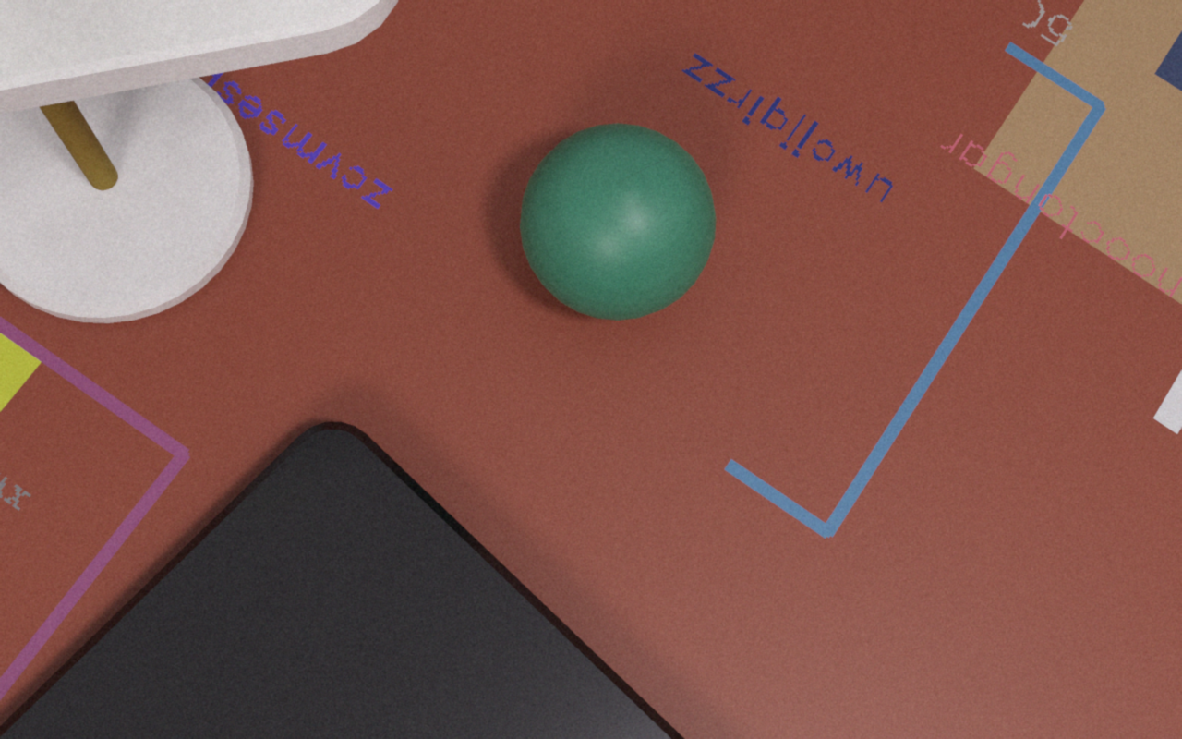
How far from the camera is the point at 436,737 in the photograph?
285mm

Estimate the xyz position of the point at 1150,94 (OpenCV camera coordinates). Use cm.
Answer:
(12.8, -6.3, 34.4)

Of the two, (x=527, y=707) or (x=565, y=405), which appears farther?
(x=565, y=405)

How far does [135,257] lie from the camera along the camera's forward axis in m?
0.308

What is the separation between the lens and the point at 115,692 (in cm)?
28.3

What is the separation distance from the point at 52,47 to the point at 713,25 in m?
0.188

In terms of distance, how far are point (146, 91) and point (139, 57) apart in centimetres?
14.2

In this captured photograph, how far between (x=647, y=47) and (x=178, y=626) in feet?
0.526

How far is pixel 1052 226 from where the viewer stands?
1.096 feet

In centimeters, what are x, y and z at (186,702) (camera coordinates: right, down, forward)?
(-7.6, 6.3, 28.3)

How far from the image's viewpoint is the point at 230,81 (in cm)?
32.8

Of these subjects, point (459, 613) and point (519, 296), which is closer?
point (459, 613)

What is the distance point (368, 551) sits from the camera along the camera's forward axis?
29.3 cm

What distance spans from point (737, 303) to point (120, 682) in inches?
5.78

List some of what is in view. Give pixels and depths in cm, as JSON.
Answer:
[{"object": "ball", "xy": [618, 222], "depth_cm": 28.5}]

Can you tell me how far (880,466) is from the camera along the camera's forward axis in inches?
12.49

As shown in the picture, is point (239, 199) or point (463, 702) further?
point (239, 199)

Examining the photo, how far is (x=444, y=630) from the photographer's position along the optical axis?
29.0cm
